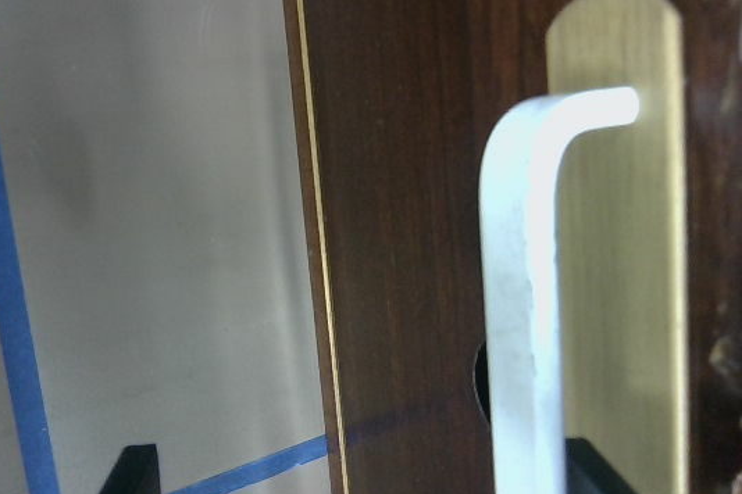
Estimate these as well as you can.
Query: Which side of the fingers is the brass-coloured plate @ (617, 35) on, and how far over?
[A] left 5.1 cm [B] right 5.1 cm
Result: B
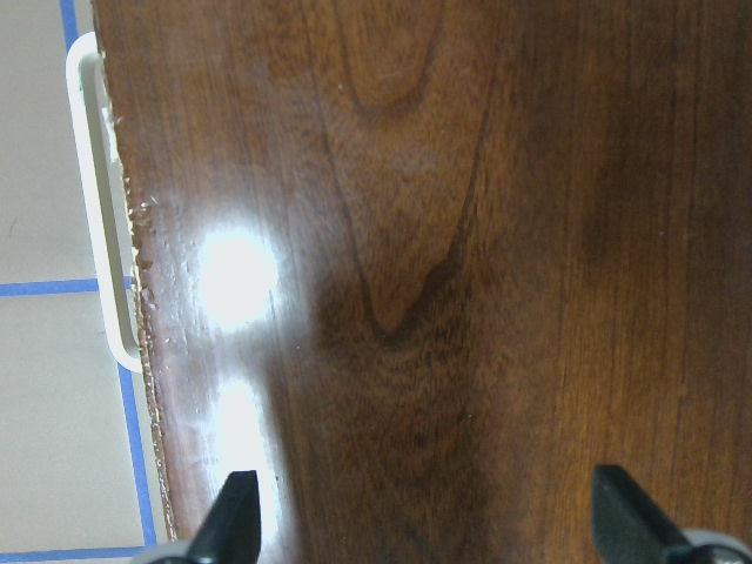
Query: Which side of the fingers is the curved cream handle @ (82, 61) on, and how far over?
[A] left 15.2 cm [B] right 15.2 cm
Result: A
